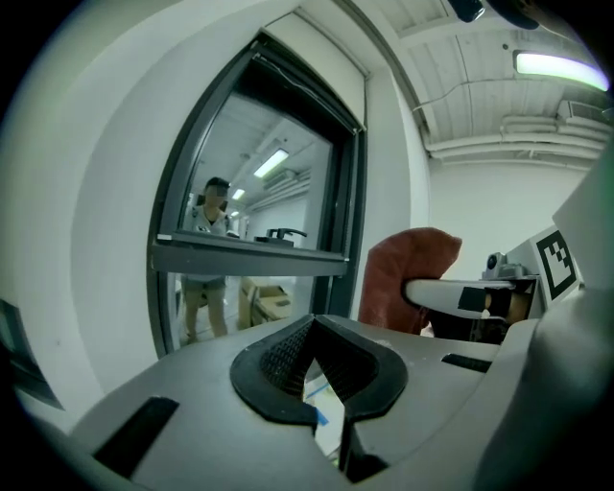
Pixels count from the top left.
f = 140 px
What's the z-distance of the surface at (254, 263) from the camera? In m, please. 0.412 meters
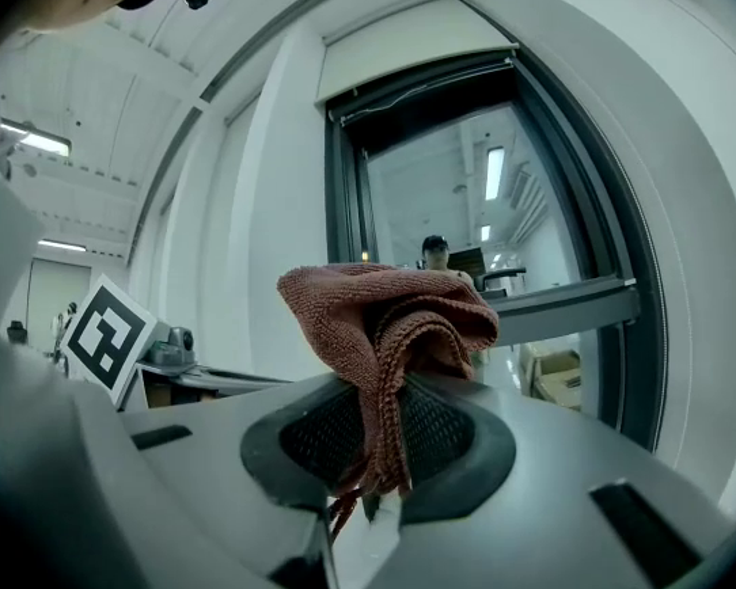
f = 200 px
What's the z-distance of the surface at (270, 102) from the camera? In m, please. 0.390 meters
